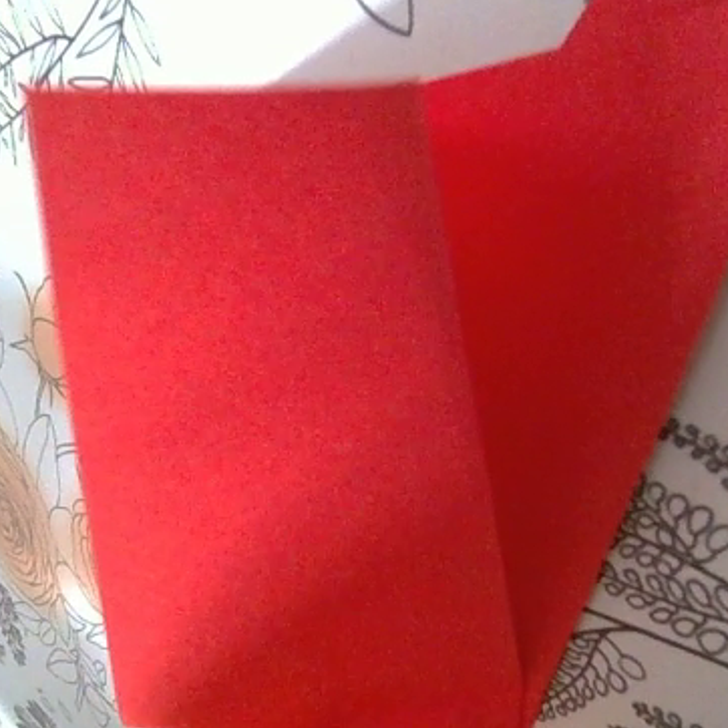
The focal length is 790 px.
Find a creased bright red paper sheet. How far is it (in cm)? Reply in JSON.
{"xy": [379, 324], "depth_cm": 6.2}
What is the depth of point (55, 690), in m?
0.17
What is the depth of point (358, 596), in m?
0.07
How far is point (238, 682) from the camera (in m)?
0.08
